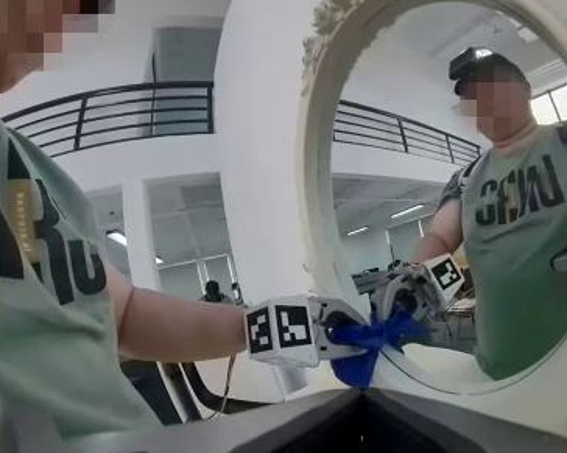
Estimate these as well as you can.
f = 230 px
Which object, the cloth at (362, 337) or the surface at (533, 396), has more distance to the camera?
cloth at (362, 337)
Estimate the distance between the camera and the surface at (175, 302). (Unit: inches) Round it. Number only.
14
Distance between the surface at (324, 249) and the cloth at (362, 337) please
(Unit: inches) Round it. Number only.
8
